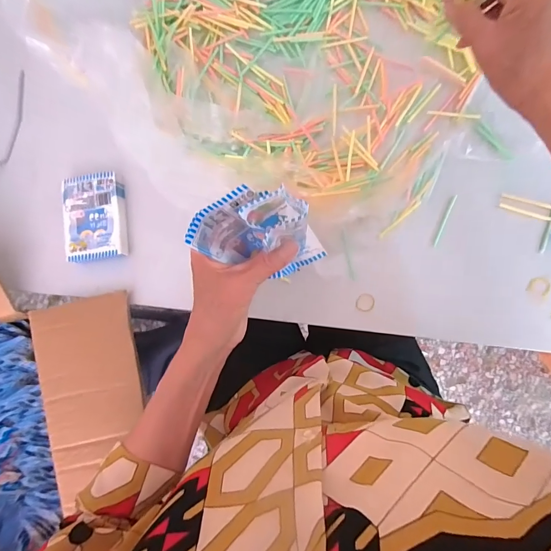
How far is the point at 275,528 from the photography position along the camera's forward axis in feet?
0.680

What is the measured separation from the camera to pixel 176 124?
1.316ft

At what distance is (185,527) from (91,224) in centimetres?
34.1

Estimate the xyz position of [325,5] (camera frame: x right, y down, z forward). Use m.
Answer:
(0.061, -0.327, 0.417)

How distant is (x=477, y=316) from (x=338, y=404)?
0.197 m

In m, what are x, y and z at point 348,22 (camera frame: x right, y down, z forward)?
(0.089, -0.308, 0.420)

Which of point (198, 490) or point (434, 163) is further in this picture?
point (434, 163)

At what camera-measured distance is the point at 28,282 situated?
44.0cm

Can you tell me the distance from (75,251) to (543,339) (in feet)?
1.810

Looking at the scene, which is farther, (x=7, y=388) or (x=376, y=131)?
(x=7, y=388)

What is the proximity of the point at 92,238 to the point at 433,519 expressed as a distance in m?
0.423

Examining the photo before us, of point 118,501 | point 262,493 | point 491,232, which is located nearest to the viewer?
point 262,493

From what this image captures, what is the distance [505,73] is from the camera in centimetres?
27.5

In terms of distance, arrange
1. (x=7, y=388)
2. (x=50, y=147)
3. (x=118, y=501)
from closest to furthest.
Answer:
(x=118, y=501), (x=50, y=147), (x=7, y=388)

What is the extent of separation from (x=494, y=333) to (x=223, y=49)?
1.530 feet

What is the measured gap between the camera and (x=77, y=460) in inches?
16.02

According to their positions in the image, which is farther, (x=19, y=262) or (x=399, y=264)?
(x=19, y=262)

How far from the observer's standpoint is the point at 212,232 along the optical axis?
263 mm

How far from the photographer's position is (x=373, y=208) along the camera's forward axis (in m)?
0.401

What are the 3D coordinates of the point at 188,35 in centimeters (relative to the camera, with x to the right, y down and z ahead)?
(-10.6, -29.3, 42.0)

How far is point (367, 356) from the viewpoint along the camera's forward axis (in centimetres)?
49.5

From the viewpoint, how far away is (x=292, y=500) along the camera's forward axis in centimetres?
21.9
